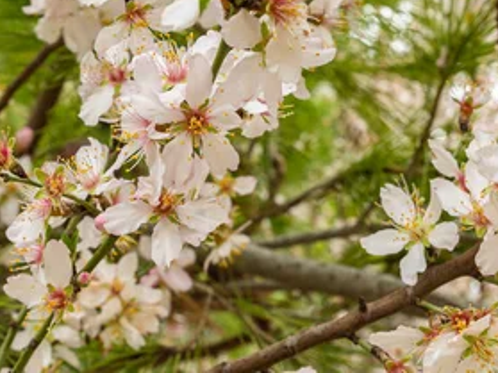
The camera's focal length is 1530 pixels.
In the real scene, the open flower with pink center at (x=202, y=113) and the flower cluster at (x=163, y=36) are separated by seven centimetres, point to point.
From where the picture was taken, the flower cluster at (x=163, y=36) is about fifty-eight centimetres away.
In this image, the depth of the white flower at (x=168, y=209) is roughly fifty-three centimetres.
